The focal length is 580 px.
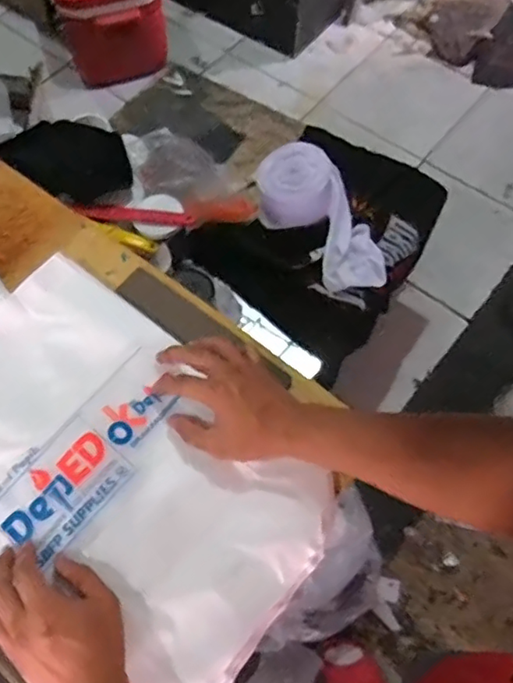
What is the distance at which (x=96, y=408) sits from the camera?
23.25 inches

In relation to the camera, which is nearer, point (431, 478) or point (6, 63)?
point (431, 478)

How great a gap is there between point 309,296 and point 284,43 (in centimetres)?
130.7

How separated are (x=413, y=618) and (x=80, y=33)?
200.0 cm

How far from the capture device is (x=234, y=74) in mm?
2082

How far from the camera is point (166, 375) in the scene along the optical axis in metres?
0.591

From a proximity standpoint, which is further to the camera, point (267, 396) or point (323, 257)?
point (323, 257)

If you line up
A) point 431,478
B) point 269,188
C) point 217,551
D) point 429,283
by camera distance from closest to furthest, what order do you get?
point 431,478 < point 217,551 < point 269,188 < point 429,283

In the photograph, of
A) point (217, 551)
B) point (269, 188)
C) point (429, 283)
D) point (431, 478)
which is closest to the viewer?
point (431, 478)

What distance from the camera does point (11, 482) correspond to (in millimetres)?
559

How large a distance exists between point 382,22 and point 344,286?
1367 mm

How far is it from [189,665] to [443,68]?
2.067m

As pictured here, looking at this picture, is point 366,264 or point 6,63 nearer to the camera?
point 366,264

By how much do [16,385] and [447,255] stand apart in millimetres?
1496

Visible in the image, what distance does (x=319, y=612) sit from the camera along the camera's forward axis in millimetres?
1236

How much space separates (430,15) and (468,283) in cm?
103.4

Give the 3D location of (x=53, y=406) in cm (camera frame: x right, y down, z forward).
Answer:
(-21.1, 6.8, 58.7)

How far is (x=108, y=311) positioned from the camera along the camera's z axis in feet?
2.080

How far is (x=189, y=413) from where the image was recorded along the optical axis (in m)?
0.605

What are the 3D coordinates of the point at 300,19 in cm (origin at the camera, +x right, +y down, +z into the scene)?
(14.2, -106.8, 193.4)

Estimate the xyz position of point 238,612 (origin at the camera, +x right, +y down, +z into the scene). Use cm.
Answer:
(-1.7, 24.6, 52.3)

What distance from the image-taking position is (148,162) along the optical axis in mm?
1088

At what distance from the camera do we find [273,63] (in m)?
2.080
